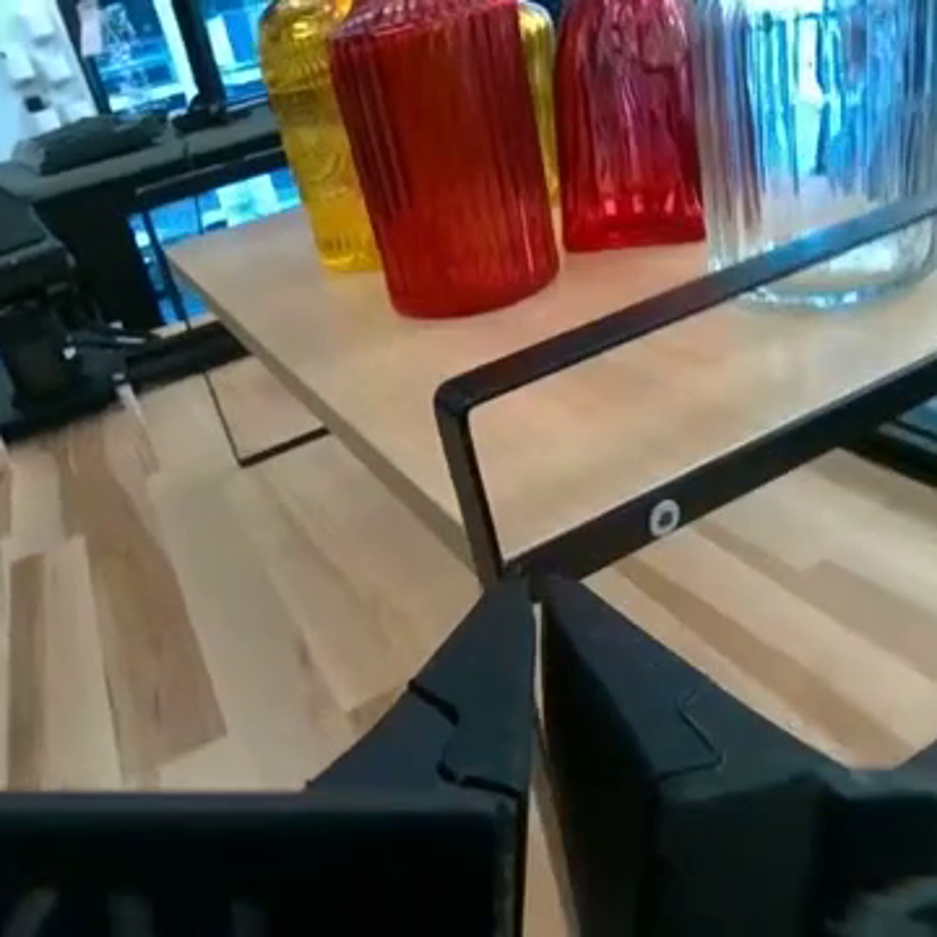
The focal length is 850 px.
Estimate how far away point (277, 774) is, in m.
0.318
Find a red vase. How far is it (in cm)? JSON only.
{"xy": [425, 53], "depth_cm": 24.4}
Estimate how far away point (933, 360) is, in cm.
18.5
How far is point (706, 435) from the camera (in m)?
0.175
